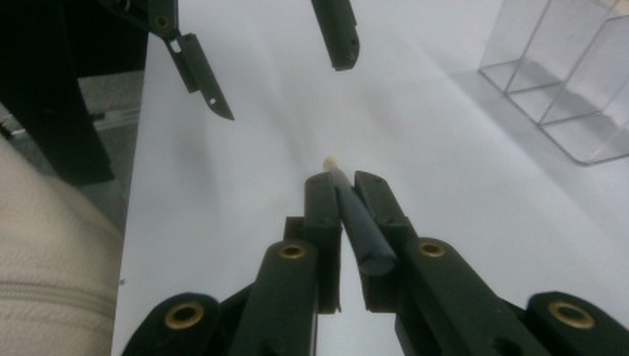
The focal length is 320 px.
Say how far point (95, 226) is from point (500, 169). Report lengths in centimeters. Best guess: 28.2 cm.
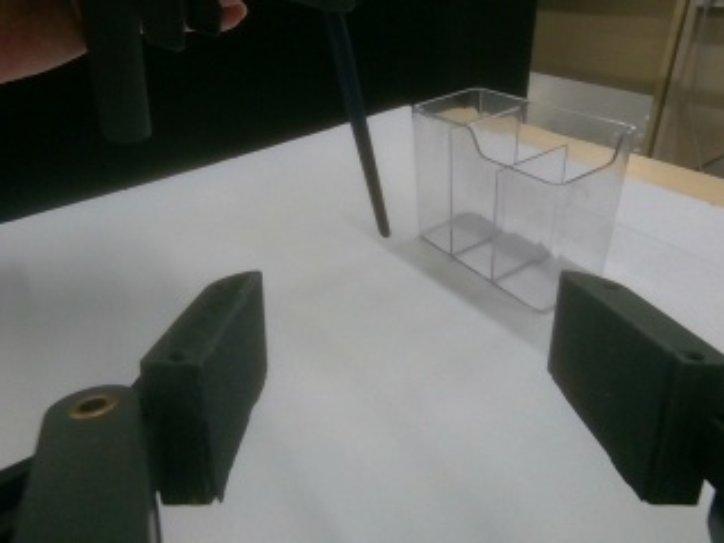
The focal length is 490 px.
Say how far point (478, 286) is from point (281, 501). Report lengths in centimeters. Best guess: 18.2 cm.
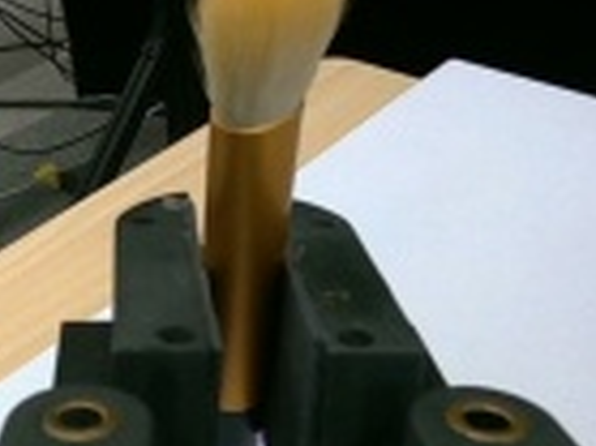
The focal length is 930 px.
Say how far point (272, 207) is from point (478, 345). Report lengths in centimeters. Best guess: 31.9 cm.
